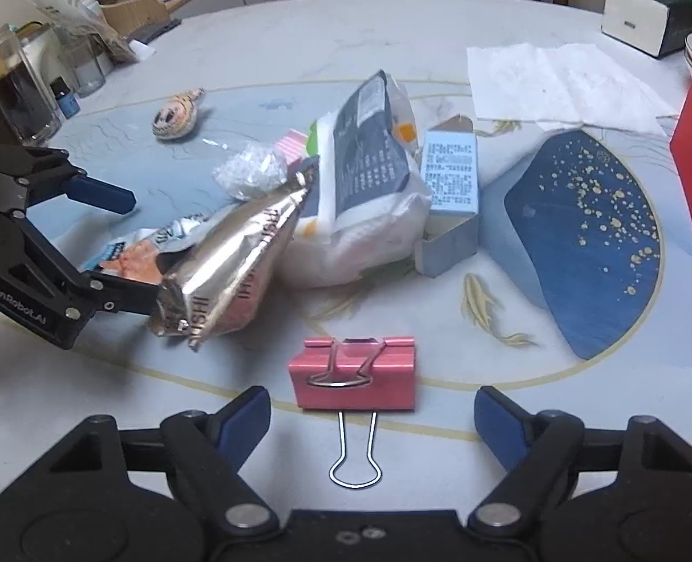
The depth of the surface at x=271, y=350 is 0.208 m.
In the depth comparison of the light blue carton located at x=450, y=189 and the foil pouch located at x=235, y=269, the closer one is the foil pouch.
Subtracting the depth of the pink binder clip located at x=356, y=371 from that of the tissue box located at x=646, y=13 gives 0.158 m.
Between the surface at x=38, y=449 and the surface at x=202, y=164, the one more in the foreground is the surface at x=38, y=449.
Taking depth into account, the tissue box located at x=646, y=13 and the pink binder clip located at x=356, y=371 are 0.509 m apart.
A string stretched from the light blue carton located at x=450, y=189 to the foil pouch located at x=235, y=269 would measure 0.114 m.
